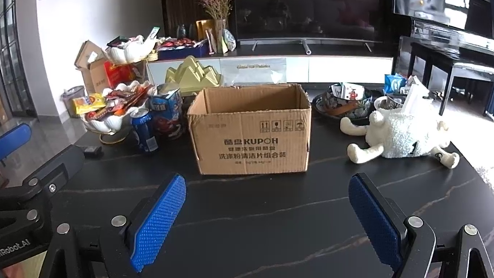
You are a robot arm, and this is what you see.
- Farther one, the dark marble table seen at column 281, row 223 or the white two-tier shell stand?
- the white two-tier shell stand
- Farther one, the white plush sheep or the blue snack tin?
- the blue snack tin
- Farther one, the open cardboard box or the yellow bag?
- the yellow bag
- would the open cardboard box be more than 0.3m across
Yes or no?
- no
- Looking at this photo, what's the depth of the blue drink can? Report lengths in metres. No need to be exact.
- 0.50m
